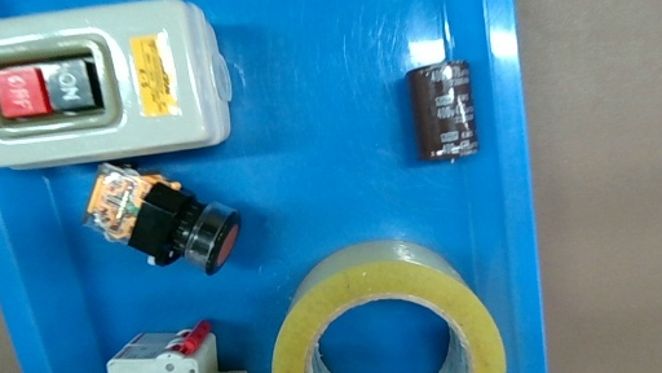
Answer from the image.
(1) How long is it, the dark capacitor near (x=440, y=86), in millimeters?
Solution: 43 millimetres
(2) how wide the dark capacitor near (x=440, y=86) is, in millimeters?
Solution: 28 millimetres
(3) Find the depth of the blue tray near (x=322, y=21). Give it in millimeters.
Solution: 242 millimetres
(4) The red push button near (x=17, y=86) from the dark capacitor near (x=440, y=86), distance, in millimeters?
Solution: 175 millimetres
